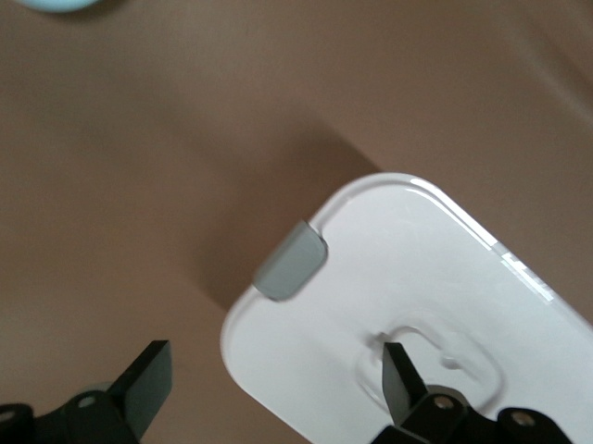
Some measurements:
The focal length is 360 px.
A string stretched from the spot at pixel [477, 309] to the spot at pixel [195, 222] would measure 315 mm.
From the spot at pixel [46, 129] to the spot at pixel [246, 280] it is 293 mm.
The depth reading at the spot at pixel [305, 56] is 392 mm.
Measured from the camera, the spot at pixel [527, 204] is 420 mm away.
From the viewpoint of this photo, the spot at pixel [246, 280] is 449 mm away.
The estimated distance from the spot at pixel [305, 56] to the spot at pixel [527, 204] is 309 mm.
